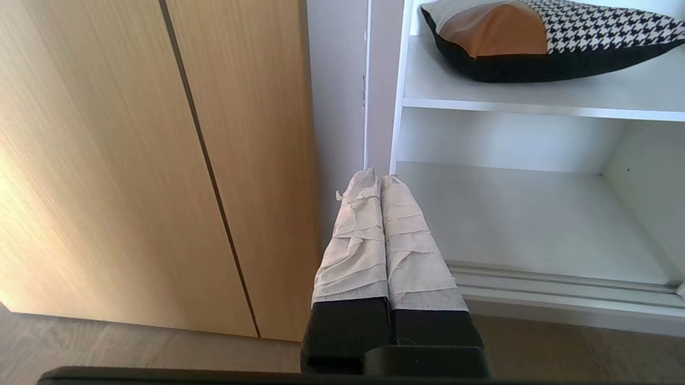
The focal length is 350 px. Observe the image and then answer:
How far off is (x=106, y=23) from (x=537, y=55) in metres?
0.727

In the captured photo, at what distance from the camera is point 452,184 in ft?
4.099

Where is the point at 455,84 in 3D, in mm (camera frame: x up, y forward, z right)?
(246, 755, 244)

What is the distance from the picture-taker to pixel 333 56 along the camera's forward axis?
0.552 m

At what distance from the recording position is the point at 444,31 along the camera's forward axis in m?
0.824

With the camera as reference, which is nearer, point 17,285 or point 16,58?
point 16,58

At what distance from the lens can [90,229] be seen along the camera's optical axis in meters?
0.653

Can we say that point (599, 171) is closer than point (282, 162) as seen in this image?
No

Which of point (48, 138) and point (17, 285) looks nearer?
point (48, 138)

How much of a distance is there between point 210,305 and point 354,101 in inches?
21.50

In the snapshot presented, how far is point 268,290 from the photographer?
717mm

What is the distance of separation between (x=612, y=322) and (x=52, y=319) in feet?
4.936

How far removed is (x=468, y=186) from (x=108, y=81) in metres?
1.096

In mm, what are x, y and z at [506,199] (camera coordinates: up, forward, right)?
(-8, 1184, 557)

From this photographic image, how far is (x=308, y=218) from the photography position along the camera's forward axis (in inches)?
22.42

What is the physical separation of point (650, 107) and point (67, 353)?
1.434 metres

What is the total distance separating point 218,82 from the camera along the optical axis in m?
0.435

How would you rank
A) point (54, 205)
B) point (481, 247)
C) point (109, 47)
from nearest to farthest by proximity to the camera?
point (109, 47), point (54, 205), point (481, 247)

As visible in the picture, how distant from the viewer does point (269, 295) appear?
73.4cm

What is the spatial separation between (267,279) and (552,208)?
0.966 metres

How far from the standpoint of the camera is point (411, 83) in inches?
30.31

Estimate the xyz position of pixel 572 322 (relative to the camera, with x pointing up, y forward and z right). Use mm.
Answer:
(-330, 908, 603)

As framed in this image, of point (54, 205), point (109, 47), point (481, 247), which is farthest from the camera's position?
point (481, 247)
